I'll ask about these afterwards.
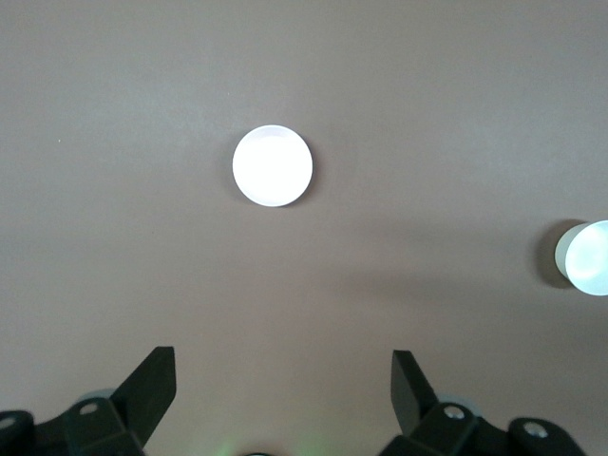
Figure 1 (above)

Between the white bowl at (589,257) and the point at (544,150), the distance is 180 mm.
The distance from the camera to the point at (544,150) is 578 mm.
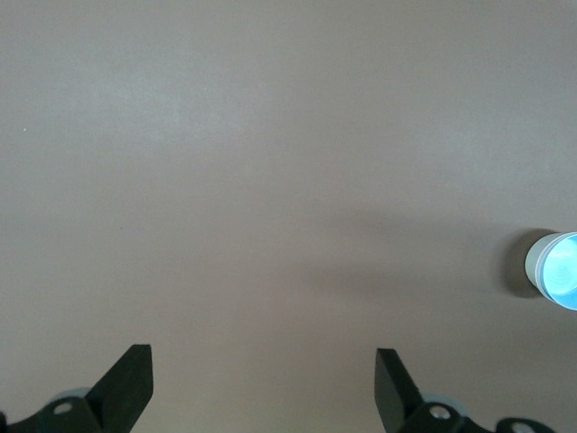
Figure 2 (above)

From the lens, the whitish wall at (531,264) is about 602 mm away.
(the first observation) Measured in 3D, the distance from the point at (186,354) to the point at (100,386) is 173 mm.
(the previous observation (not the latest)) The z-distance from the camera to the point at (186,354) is 647 mm.
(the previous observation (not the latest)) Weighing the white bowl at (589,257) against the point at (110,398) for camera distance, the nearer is the point at (110,398).
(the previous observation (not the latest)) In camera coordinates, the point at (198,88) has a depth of 573 mm.
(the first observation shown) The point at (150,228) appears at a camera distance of 611 mm.
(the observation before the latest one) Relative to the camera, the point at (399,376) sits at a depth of 136 mm.
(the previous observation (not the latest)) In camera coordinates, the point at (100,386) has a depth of 659 mm.
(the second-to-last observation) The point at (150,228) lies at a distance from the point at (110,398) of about 535 mm.
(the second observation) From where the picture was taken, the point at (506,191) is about 613 mm away.
